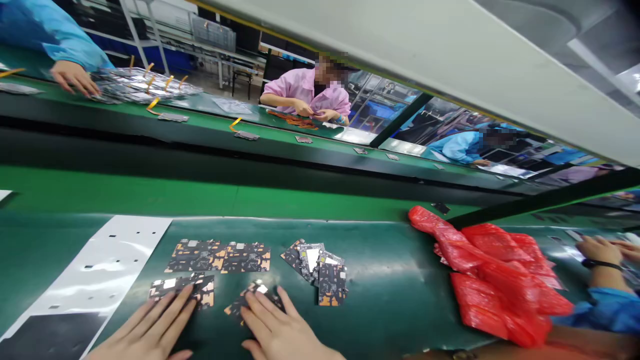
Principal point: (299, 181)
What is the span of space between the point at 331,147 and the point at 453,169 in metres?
1.159

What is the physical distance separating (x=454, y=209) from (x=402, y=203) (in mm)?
343

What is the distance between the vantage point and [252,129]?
76.2cm

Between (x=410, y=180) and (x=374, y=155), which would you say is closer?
(x=410, y=180)

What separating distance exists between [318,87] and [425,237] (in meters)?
1.407

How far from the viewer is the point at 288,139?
0.786 meters

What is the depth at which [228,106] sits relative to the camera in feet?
2.758

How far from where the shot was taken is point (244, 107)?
0.933 m

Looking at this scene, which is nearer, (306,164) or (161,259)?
(161,259)

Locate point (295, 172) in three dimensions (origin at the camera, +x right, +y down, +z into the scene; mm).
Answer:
(-15, -45, 608)

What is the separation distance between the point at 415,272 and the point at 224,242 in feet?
1.734

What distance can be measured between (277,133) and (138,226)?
0.840m

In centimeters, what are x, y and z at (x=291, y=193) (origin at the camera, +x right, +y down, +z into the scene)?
(-2.8, 5.5, 52.8)

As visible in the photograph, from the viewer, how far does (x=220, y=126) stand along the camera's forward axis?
2.284 ft

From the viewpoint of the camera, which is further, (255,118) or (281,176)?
(255,118)

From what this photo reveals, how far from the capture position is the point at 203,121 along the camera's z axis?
2.251 feet

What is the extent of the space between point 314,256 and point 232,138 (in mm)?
641

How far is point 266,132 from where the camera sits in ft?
2.531

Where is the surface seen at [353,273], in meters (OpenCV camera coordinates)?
(0.132, 0.298, 0.390)

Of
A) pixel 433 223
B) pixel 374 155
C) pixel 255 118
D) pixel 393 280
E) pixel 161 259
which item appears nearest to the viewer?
pixel 161 259

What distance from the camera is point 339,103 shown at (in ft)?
3.469

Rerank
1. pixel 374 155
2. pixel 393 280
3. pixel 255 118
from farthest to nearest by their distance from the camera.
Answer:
pixel 374 155 → pixel 255 118 → pixel 393 280

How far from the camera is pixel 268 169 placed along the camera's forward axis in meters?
0.583
